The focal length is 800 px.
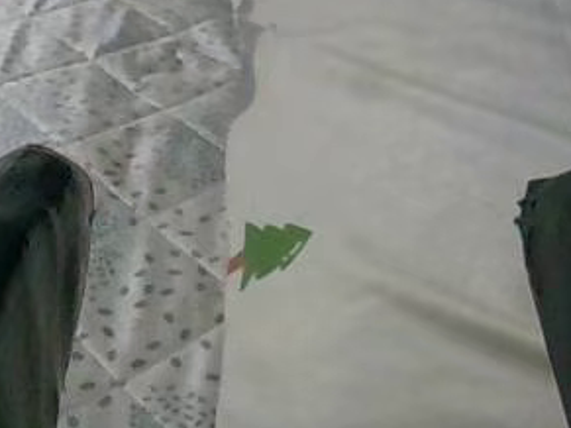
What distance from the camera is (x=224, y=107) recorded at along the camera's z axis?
0.663 meters

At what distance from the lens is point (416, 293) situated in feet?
1.106

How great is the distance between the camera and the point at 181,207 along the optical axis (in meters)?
0.559

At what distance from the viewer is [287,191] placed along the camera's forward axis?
0.418m

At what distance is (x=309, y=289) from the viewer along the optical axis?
36.7 centimetres

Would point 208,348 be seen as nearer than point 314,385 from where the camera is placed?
No

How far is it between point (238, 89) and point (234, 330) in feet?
1.125

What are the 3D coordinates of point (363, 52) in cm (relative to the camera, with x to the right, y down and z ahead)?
(4.5, -9.4, 46.2)

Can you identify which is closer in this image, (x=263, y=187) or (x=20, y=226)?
(x=20, y=226)

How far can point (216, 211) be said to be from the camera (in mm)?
563

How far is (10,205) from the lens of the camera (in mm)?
79

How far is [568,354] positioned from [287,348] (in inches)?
10.40

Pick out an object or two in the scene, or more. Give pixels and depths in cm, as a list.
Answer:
- white rectangular pillow [481, 281]: 33.0 cm
- small green tree motif [271, 254]: 39.5 cm

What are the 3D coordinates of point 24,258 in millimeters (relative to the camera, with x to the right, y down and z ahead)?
(-24, 4, 74)

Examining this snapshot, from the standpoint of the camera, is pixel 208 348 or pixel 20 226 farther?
pixel 208 348

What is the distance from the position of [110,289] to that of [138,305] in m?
0.021

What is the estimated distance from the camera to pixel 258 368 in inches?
14.24

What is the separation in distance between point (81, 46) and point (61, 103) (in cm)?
9.5
